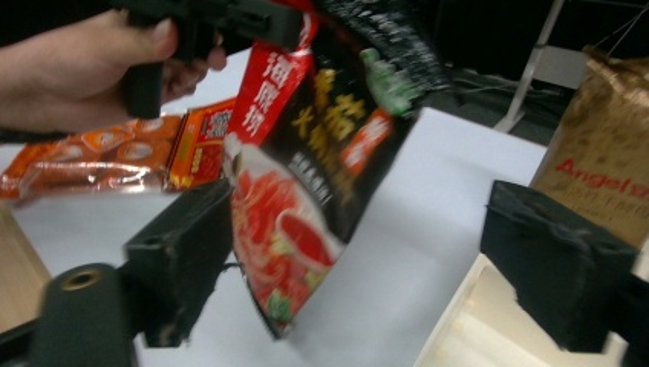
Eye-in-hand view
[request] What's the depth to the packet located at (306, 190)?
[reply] 18.8 cm
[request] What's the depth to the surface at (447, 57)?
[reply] 220.1 cm
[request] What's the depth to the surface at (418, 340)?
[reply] 25.1 cm
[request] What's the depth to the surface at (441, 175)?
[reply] 39.8 cm
